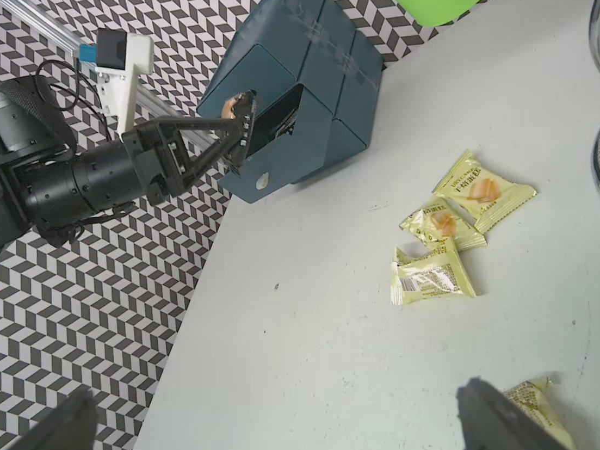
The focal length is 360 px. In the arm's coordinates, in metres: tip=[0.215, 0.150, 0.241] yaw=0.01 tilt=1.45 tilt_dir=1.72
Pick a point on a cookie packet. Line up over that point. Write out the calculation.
Cookie packet: pixel (487, 196)
Going straight down, the gripper lands: below the image
Offset right in the image ≈ 0.058 m
Offset up in the image ≈ 0.216 m
Image right, in the arm's axes = (cos(yaw), sin(yaw)) = (cos(0.01), sin(0.01)) = (1.000, 0.010)
Image up, in the arm's axes = (-sin(yaw), cos(yaw)) = (-0.010, 1.000)
Move = offset right * image right + offset up * image up = 0.058 * (1.000, 0.010) + 0.216 * (-0.010, 1.000) = (0.056, 0.217) m
New position = tip + move = (0.215, 0.150) + (0.056, 0.217) = (0.271, 0.367) m
Length of the move = sqrt(0.056^2 + 0.217^2) = 0.224 m
Lined up before the move (within 0.02 m)? 0.224 >= 0.02, so no
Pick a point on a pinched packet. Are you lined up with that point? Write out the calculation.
Pinched packet: pixel (433, 223)
Going straight down, the gripper lands: below the image
Offset right in the image ≈ 0.008 m
Offset up in the image ≈ 0.218 m
Image right, in the arm's axes = (cos(yaw), sin(yaw)) = (cos(0.01), sin(0.01)) = (1.000, 0.010)
Image up, in the arm's axes = (-sin(yaw), cos(yaw)) = (-0.010, 1.000)
Move = offset right * image right + offset up * image up = 0.008 * (1.000, 0.010) + 0.218 * (-0.010, 1.000) = (0.006, 0.218) m
New position = tip + move = (0.215, 0.150) + (0.006, 0.218) = (0.221, 0.368) m
Length of the move = sqrt(0.006^2 + 0.218^2) = 0.218 m
Lined up (within 0.02 m)? 0.218 >= 0.02, so no
